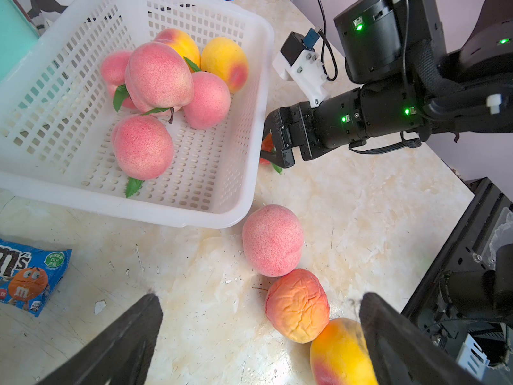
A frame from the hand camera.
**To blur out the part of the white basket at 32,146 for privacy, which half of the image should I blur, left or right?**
left

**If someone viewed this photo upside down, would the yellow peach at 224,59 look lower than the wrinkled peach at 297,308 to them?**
yes

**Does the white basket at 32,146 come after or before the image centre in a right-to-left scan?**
after

